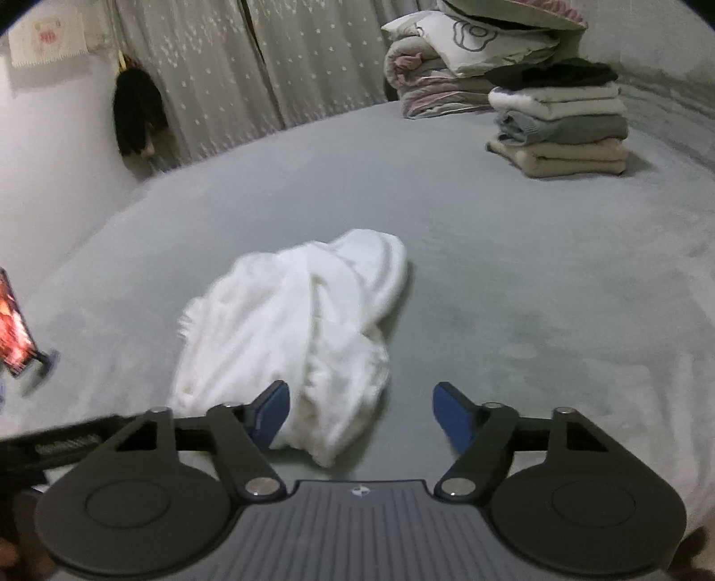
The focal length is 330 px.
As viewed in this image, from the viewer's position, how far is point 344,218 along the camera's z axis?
416mm

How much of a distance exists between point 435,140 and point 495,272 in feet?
1.600

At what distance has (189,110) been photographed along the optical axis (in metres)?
2.070

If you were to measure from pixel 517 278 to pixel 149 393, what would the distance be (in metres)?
0.340

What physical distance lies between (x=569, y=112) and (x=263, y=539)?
51.8 cm

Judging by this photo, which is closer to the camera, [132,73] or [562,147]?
[562,147]

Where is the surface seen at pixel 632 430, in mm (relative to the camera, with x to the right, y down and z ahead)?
(150, 67, 128)

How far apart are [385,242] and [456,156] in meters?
0.346

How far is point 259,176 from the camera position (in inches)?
29.04

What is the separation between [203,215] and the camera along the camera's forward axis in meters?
0.628

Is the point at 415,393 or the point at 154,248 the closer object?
the point at 415,393

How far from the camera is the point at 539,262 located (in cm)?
25.8

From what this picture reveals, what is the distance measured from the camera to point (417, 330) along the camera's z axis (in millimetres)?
237

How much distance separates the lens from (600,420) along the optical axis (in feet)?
0.465

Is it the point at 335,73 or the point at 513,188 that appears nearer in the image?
the point at 513,188

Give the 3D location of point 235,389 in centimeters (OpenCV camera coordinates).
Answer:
(-7.2, 4.7, 18.0)

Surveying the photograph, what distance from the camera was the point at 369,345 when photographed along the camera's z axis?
0.213m

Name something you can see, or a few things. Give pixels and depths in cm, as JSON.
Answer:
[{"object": "white garment", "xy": [295, 331], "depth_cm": 21.0}]
